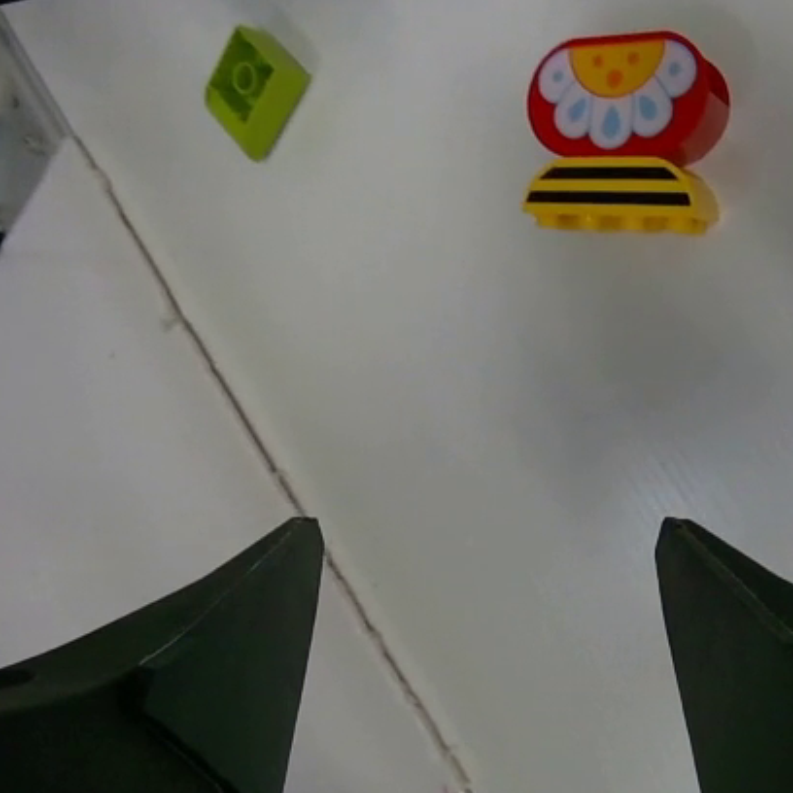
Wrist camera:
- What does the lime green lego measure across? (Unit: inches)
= 1.5
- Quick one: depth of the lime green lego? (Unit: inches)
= 13.2
